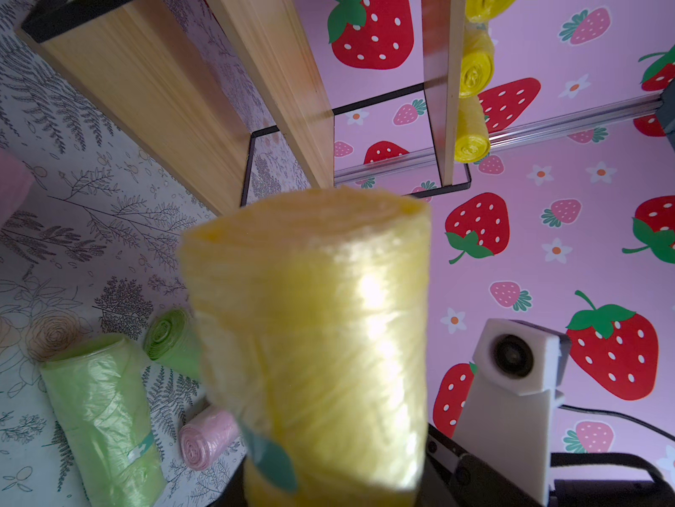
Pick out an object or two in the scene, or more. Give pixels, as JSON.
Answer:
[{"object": "yellow roll", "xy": [311, 333]}]

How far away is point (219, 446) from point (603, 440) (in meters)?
0.74

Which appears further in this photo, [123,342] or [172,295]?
[172,295]

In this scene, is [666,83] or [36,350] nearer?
[36,350]

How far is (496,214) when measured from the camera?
29.82 inches

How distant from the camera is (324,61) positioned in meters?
0.62

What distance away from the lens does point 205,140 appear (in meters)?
0.41

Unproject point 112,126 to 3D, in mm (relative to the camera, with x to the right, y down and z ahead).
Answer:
(-231, -123, 297)

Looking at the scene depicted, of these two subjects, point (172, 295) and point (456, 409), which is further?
point (456, 409)

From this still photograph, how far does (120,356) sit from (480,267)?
0.74 metres

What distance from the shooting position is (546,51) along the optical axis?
0.60 m

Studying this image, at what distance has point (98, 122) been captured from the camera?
0.932 feet

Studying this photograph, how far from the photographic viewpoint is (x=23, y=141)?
0.23m

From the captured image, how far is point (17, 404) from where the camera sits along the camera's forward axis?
0.20m

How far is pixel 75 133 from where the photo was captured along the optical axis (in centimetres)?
26.3

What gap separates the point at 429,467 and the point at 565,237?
0.82m

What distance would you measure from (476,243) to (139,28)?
759mm

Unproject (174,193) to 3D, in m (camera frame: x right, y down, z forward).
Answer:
(-0.205, -0.070, 0.359)
